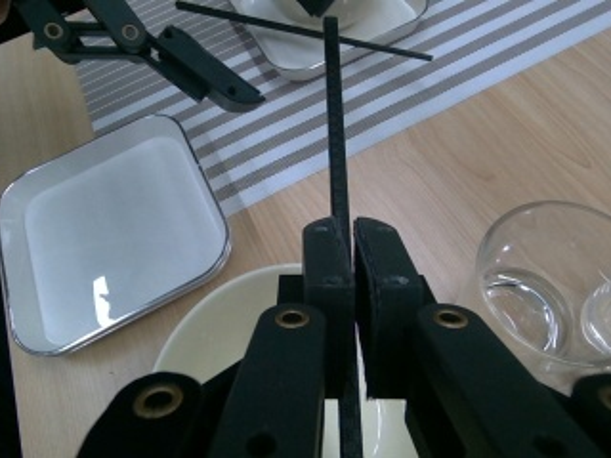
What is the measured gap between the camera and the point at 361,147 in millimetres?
314

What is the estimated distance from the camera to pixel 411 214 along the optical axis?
28.5 centimetres

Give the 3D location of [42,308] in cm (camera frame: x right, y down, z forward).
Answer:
(-18.1, 5.5, 28.8)

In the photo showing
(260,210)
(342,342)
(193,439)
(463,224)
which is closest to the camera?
(193,439)

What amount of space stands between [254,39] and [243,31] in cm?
2.2

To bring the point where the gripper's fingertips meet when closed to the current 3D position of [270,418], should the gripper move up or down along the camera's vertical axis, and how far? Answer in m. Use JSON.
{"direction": "down", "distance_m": 0.017}

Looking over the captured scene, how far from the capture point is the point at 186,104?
0.358 metres

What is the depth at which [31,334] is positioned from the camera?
27.2 cm

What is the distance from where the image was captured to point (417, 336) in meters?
0.071

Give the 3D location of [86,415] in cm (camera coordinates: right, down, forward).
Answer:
(-13.5, 11.5, 25.7)

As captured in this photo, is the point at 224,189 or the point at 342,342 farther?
the point at 224,189

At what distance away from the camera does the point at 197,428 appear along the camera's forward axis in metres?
0.055

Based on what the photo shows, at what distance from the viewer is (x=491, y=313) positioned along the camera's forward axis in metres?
0.173

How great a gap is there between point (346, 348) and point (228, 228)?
200 mm

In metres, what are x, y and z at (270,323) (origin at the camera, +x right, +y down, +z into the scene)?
(-0.006, 0.016, 0.070)

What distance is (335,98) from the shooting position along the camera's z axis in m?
0.138

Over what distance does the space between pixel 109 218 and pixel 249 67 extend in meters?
0.175

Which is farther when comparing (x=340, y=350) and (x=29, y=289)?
(x=29, y=289)

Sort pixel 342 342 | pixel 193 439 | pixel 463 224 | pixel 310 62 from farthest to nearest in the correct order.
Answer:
1. pixel 310 62
2. pixel 463 224
3. pixel 342 342
4. pixel 193 439

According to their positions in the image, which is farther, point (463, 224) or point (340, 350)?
point (463, 224)

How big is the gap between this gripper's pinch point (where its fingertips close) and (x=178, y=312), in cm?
19.6

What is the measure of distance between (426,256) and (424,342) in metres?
0.212

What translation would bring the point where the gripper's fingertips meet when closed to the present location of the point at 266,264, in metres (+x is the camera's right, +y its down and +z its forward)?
(-0.037, 0.018, 0.172)

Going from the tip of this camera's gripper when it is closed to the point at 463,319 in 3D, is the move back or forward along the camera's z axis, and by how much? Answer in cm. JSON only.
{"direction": "back", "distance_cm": 4.2}

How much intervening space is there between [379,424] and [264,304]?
7.9 cm

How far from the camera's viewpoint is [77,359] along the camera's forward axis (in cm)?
27.3
